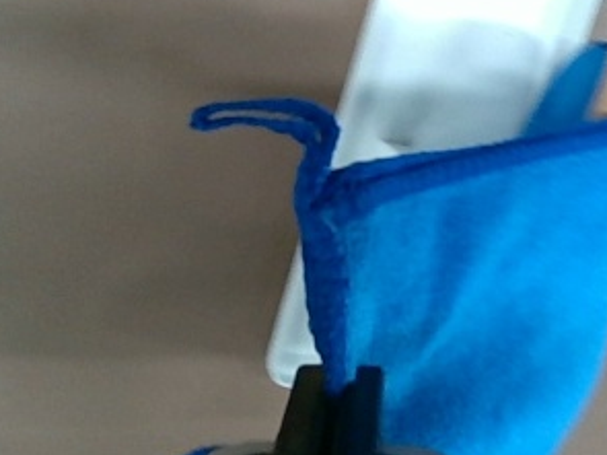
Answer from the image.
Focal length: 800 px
Question: Check: point 9,400 nearer than 15 cm to camera? Yes or no?
Answer: no

Question: Check: the blue towel at 494,268 nearer than 9 cm to camera? Yes or no?
Answer: no

Question: Check: the white tray at 453,42 nearer than 20 cm to camera? Yes or no?
Answer: no

Question: Check: point 593,21 nearer than 30 cm to camera? Yes or no?
Answer: no

